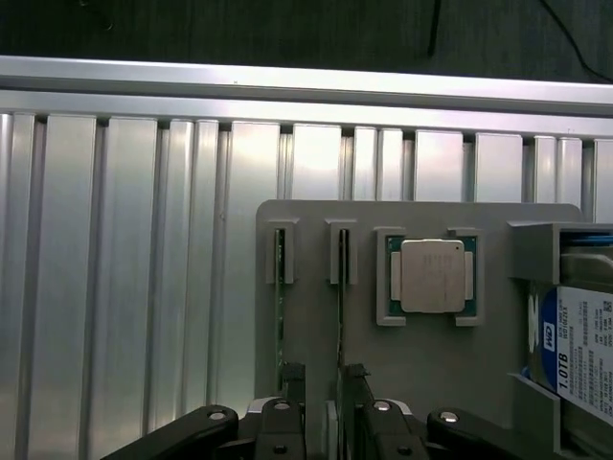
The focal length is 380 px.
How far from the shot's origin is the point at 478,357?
0.767 feet

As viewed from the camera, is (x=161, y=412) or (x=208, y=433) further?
(x=161, y=412)

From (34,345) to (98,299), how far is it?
4.9 cm

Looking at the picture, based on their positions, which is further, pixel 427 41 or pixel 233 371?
pixel 427 41

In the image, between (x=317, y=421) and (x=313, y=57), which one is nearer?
(x=317, y=421)

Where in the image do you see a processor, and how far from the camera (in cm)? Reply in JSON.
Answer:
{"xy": [432, 277], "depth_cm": 22.1}

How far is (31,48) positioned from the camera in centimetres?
108.5

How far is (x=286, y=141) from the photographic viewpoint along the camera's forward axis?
0.814ft

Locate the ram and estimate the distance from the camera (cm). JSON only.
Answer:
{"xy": [342, 316], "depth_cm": 22.6}

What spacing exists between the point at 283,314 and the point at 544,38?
53.12 inches

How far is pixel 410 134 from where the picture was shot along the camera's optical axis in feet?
0.81

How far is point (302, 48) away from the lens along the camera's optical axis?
1105 millimetres

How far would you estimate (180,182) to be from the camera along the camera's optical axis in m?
0.24

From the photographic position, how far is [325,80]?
24.5 cm

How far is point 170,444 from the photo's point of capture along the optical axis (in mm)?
85

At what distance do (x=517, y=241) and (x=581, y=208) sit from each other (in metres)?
0.06

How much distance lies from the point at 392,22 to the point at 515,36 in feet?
1.26

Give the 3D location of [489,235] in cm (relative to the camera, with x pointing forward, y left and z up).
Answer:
(23.7, -11.6, -0.1)

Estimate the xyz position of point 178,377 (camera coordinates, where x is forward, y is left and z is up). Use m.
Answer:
(0.238, 0.081, -0.090)
